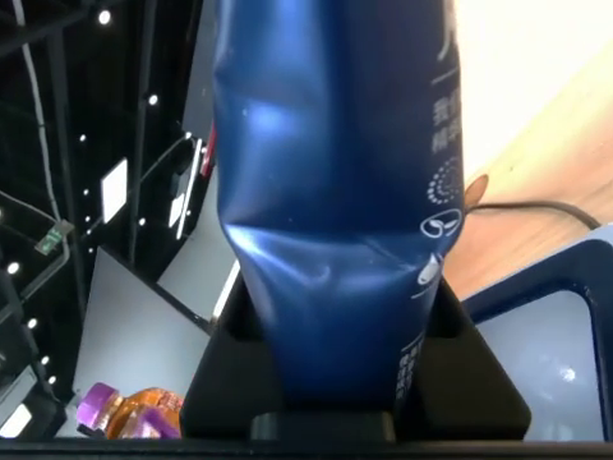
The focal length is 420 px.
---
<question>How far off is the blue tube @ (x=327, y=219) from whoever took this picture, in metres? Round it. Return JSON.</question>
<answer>{"result_m": 0.05}</answer>
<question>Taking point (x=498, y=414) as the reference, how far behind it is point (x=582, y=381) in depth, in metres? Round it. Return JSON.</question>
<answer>{"result_m": 0.05}</answer>
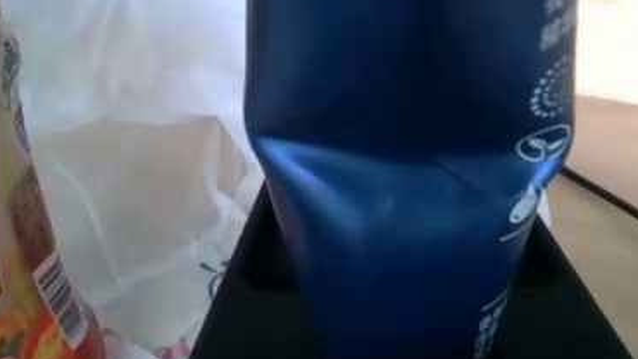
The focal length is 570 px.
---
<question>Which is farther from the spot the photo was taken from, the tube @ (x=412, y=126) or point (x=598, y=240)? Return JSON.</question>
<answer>{"result": "point (x=598, y=240)"}</answer>
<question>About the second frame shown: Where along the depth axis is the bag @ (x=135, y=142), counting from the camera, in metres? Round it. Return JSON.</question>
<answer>{"result_m": 0.27}</answer>
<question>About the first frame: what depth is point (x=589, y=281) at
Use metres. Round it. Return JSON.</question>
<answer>{"result_m": 0.13}</answer>
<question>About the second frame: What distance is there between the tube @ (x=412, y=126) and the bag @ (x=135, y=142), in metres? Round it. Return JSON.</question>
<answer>{"result_m": 0.24}</answer>
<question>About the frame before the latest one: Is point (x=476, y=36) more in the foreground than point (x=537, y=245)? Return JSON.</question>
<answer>{"result": false}</answer>
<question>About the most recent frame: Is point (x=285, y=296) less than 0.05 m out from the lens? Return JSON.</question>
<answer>{"result": false}</answer>
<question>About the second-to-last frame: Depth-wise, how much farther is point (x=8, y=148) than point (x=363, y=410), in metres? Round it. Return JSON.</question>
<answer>{"result_m": 3.23}</answer>
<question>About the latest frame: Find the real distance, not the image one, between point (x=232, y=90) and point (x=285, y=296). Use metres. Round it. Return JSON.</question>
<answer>{"result_m": 0.21}</answer>
